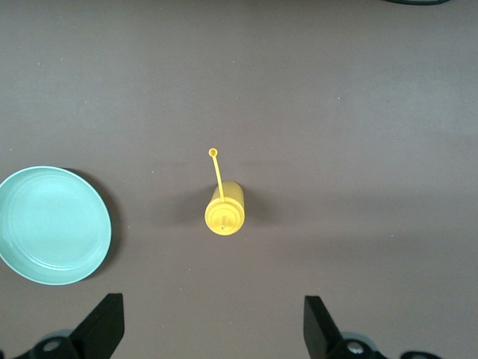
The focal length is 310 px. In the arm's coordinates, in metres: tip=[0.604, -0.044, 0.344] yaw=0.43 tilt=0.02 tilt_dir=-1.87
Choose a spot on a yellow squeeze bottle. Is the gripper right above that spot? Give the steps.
Yellow squeeze bottle: at (224, 214)
Spot straight below the gripper: (228, 219)
Offset right in the image ≈ -0.004 m
Offset up in the image ≈ 0.005 m
Image right, in the arm's axes = (cos(yaw), sin(yaw)) = (cos(0.43), sin(0.43)) = (0.909, 0.417)
Image up, in the arm's axes = (-sin(yaw), cos(yaw)) = (-0.417, 0.909)
Move = offset right × image right + offset up × image up = -0.004 × (0.909, 0.417) + 0.005 × (-0.417, 0.909) = (-0.006, 0.003) m
New position = tip + move = (0.604, -0.044) + (-0.006, 0.003) = (0.598, -0.041) m
Distance to move = √((-0.006)² + 0.003²) = 0.007 m
Lined up (within 0.02 m)? 0.007 < 0.02, so yes
